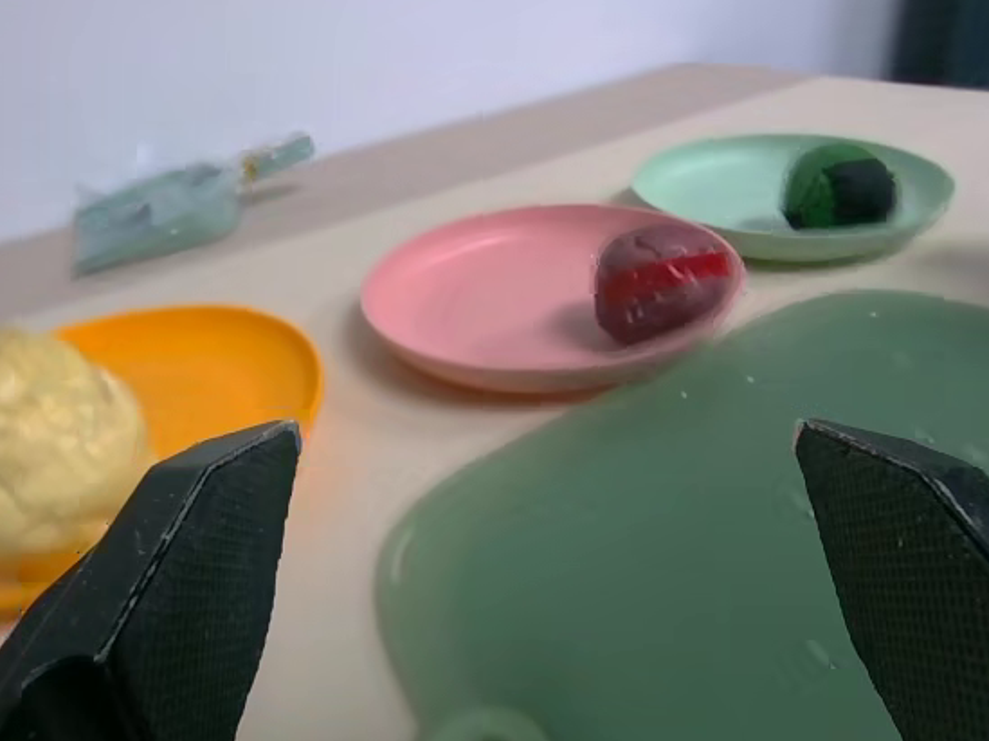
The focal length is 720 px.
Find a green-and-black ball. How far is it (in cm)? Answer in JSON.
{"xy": [840, 186], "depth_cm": 37.8}
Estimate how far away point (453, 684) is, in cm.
19.3
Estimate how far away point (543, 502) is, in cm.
24.9
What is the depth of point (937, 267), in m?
0.373
